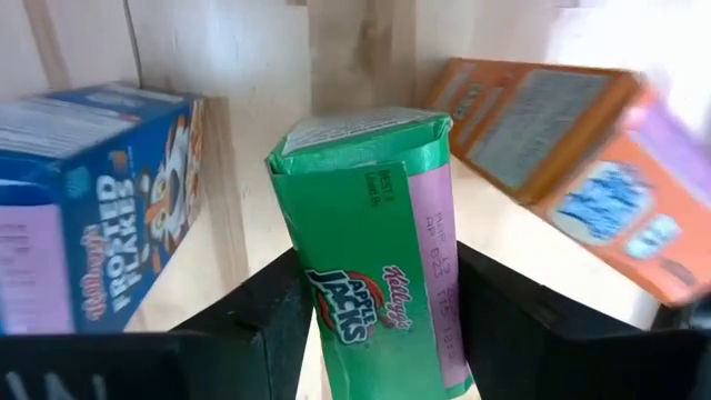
depth at the green box at column 372, row 256: 85 millimetres.
depth at the surface at column 656, row 130: 96 millimetres.
depth at the surface at column 591, row 278: 270 millimetres.
depth at the surface at column 243, row 147: 205 millimetres.
